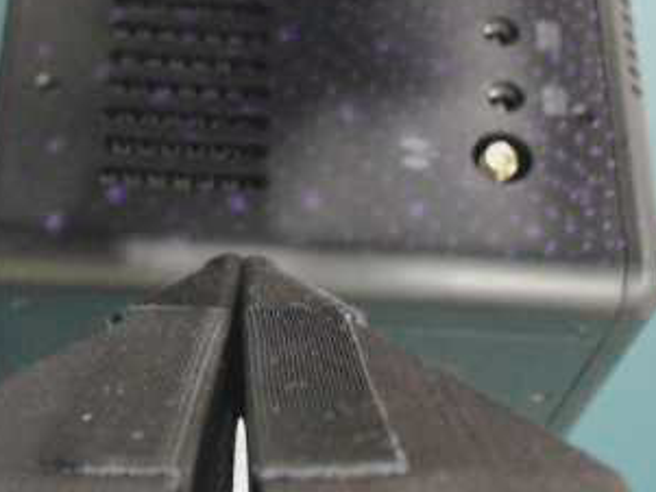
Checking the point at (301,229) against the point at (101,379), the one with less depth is the point at (101,379).
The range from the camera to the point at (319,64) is 25.9 cm.
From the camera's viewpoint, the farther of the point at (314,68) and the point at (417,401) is the point at (314,68).
